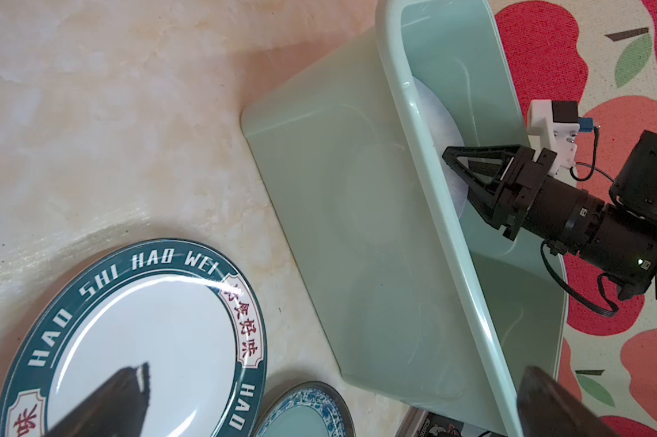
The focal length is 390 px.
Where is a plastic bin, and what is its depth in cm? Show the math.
Pixel: (440, 305)
Edges: (358, 37), (468, 421)
Size in the image = sqrt((468 - 358)^2 + (421 - 37)^2) = 399 px
Real size: about 29.9 cm
Depth = focal length * real size / size in the image = 390 * 29.9 / 399 = 29.2 cm
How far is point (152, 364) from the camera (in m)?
0.279
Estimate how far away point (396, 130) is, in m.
0.268
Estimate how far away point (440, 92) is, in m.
0.488
